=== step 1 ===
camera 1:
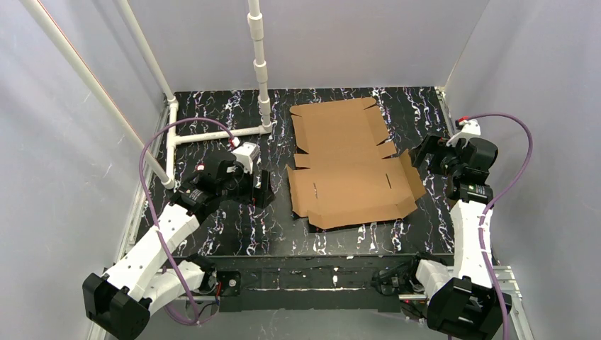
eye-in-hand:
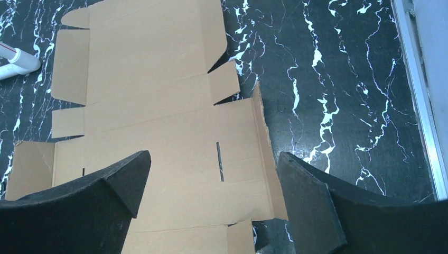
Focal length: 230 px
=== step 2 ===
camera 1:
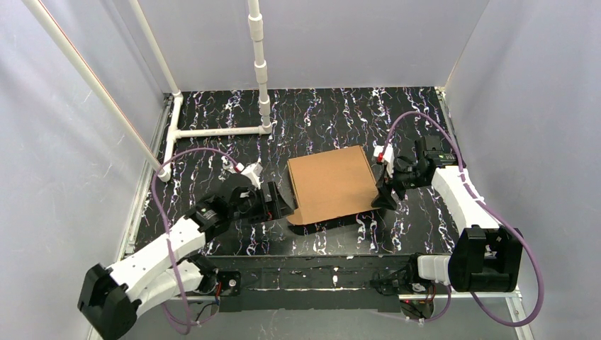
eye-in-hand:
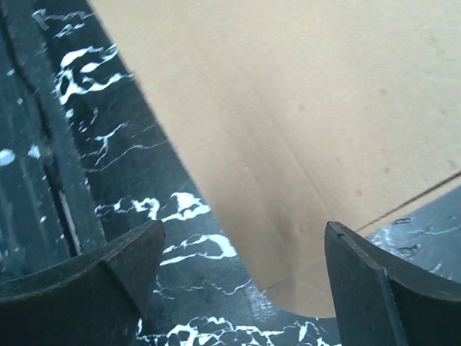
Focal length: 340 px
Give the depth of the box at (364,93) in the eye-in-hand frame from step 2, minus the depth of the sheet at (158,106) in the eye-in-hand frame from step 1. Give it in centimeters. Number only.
-21.5
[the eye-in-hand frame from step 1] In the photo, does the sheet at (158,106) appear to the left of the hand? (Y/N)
Y
